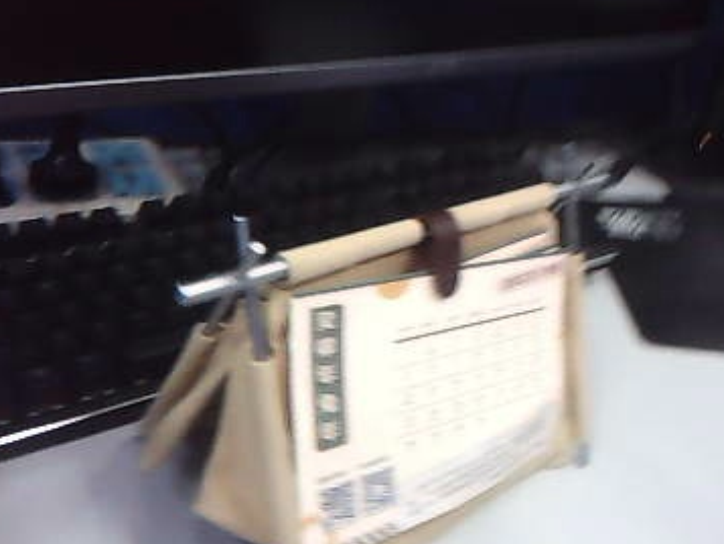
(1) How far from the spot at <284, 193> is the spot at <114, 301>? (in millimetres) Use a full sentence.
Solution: The 3D distance between the spot at <114, 301> and the spot at <284, 193> comes to 146 millimetres.
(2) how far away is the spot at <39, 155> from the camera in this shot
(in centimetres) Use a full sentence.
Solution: The z-distance from the camera to the spot at <39, 155> is 60.1 centimetres.
